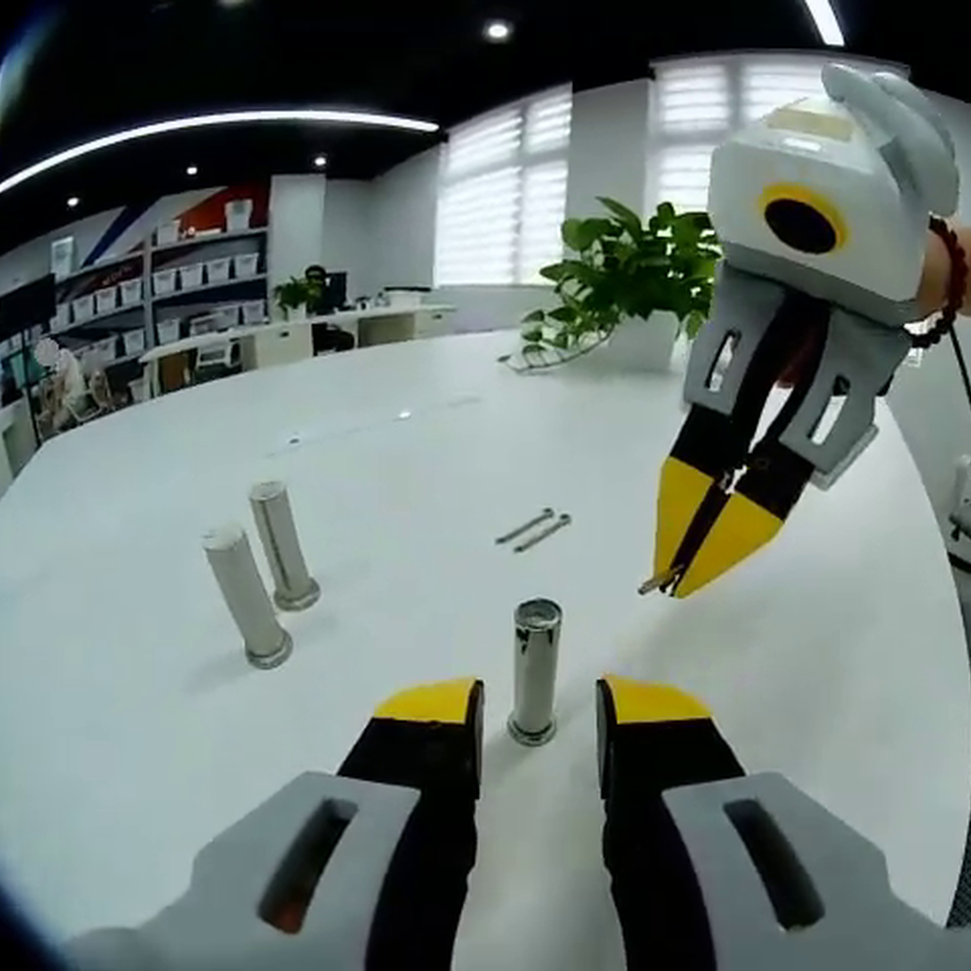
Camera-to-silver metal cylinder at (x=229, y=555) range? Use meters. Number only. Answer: 0.133
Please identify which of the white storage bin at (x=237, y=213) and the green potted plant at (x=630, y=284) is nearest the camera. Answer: green potted plant
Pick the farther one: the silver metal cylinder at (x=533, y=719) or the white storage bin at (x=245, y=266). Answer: white storage bin
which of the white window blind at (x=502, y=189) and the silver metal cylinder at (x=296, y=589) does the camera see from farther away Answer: white window blind
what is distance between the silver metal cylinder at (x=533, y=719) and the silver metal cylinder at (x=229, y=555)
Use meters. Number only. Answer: 0.130
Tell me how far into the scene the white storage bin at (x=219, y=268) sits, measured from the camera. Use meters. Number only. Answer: 3.384
